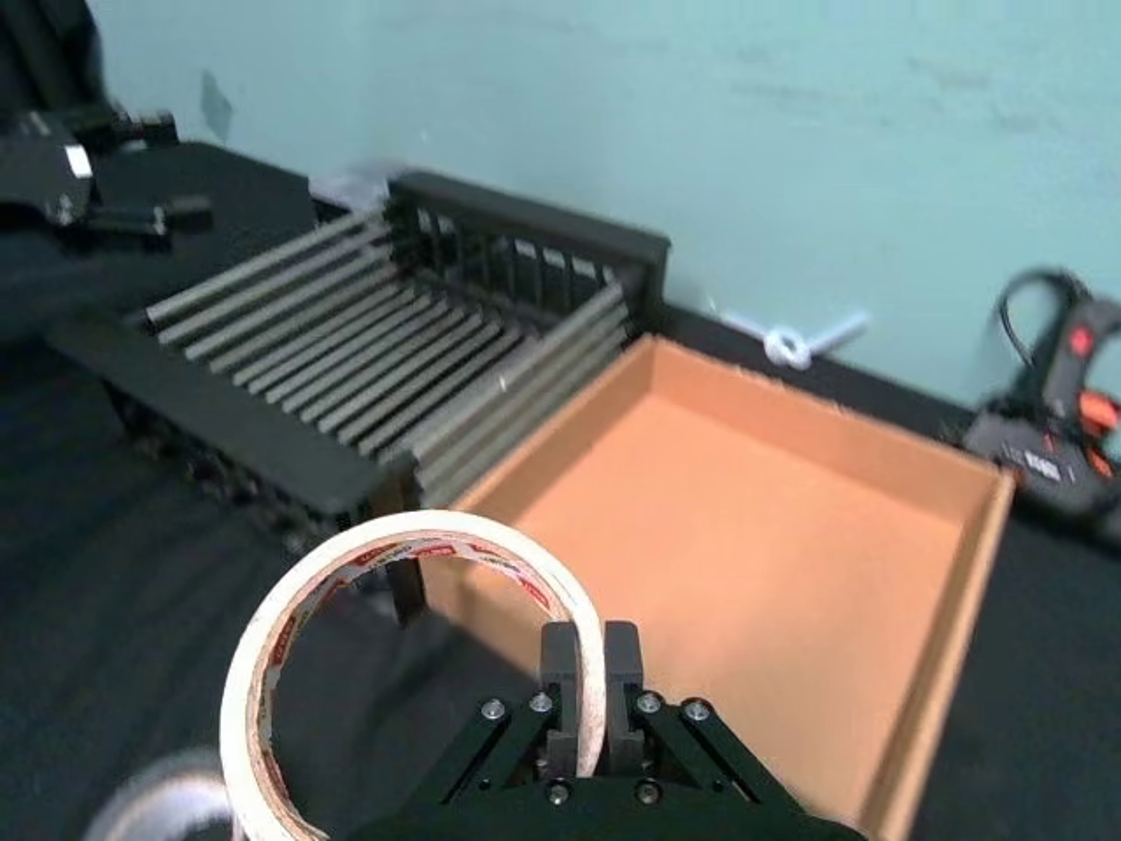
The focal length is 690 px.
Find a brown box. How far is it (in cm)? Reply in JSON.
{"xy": [771, 508], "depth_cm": 35.9}
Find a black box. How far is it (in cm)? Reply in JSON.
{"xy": [359, 360], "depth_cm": 44.5}
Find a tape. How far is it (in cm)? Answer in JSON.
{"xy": [401, 656], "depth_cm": 29.6}
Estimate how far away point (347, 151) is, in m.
0.679
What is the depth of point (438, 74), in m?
0.554
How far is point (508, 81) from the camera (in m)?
0.512
